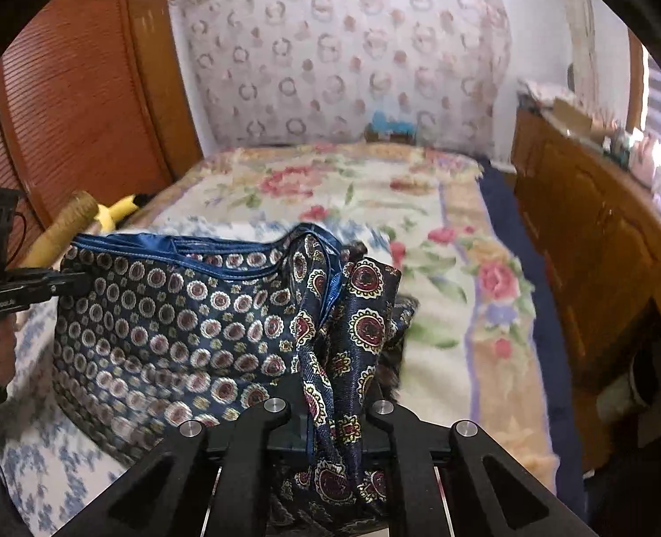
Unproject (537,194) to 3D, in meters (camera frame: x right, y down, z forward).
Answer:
(1.237, -0.460, 1.254)

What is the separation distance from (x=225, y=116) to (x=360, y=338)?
2345mm

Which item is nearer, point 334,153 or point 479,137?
point 334,153

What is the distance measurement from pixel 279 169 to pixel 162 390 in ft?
3.720

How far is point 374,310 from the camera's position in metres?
0.103

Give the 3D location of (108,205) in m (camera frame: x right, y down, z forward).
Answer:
(-0.967, -0.294, 0.883)

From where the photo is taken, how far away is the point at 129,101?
83.9 cm

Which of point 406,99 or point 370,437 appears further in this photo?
point 406,99

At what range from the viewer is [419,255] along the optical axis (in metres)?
0.653

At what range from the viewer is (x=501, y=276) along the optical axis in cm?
57.9

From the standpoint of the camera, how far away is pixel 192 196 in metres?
0.997

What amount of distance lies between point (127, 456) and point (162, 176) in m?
1.451

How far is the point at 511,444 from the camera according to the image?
30.6cm

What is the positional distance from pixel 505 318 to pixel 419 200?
1.620ft

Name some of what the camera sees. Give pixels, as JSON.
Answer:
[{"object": "yellow roll", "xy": [63, 227]}, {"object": "brown slatted door", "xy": [67, 99]}]

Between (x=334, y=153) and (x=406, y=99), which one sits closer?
(x=334, y=153)

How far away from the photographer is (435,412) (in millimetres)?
379

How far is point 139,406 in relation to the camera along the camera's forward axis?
0.444 ft
